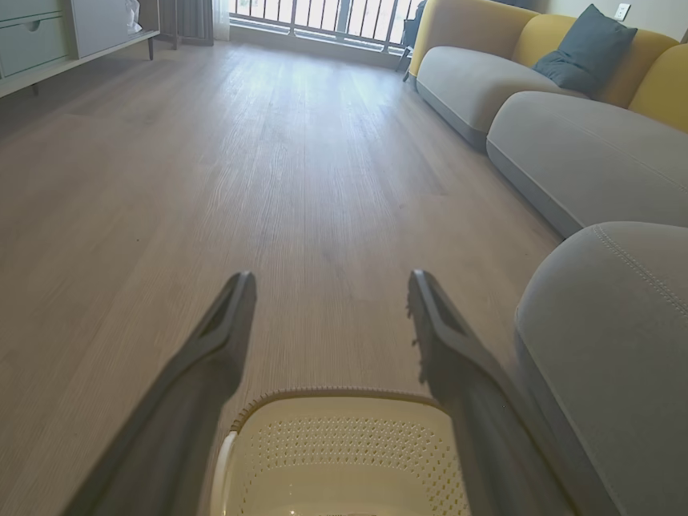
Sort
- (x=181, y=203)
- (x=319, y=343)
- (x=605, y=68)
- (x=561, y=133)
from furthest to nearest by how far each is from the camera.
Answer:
(x=605, y=68) > (x=561, y=133) > (x=181, y=203) > (x=319, y=343)

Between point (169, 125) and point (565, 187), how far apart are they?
1436 mm

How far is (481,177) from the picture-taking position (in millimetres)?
1628

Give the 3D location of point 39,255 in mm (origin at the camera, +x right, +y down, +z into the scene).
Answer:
(-650, -5, 827)

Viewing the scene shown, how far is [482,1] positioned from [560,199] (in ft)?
6.147

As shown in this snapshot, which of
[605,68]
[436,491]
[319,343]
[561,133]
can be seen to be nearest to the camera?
[436,491]

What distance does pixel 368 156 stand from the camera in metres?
1.597

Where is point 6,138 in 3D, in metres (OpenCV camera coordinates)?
(-1.080, -0.382, 1.206)

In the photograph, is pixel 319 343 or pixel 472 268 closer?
pixel 319 343

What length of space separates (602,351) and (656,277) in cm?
11.7

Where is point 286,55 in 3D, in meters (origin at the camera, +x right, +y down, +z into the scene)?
(-0.451, -1.566, 2.967)

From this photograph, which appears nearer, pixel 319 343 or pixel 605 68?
pixel 319 343

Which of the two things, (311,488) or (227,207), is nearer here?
(311,488)

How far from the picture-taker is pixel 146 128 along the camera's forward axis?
144.1 cm

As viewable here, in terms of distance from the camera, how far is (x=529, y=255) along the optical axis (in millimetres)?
1191

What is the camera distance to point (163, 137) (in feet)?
4.625

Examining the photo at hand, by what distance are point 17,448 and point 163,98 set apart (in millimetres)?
1603

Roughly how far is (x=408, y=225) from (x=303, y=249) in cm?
36.2

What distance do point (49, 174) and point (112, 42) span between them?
0.920 meters

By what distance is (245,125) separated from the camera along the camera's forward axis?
1.649 meters

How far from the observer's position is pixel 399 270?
3.277 ft

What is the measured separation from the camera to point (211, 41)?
9.339 feet

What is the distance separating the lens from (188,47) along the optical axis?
2669 mm
